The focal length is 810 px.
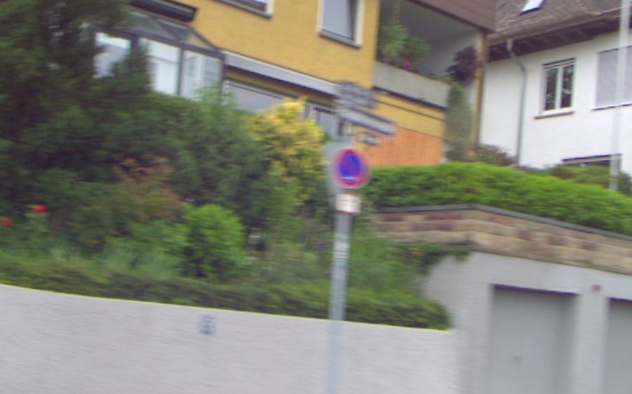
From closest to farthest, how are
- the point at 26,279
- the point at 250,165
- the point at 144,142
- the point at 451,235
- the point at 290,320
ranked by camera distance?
the point at 26,279
the point at 144,142
the point at 290,320
the point at 250,165
the point at 451,235

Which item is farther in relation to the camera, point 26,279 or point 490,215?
point 490,215

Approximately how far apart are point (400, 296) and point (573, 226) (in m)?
3.67

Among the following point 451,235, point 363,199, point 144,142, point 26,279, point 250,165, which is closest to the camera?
point 26,279

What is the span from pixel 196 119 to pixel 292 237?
216 centimetres

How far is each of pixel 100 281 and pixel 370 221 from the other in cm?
607

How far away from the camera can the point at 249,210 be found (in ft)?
38.3

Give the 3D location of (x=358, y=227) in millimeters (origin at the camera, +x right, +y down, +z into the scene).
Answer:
(597, 437, 11711)

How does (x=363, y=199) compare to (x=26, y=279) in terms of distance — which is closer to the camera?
(x=26, y=279)

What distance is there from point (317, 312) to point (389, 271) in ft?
5.71

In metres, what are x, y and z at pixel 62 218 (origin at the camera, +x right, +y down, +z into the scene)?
(-3.17, 0.26, 9.98)

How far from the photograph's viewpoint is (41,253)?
29.6 feet

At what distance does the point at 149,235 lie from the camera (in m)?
10.00

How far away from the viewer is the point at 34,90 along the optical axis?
358 inches

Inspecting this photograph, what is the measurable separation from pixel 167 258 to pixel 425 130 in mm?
11938

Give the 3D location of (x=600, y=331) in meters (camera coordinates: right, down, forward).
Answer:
(4.85, 2.23, 14.02)

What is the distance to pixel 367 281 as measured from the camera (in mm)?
11699

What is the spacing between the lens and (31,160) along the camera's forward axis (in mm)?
9204

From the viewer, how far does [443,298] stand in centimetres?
1233

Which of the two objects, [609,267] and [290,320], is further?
[609,267]

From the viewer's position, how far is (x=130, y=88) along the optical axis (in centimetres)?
898

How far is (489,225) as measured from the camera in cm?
1236

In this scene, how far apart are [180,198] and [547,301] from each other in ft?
21.8
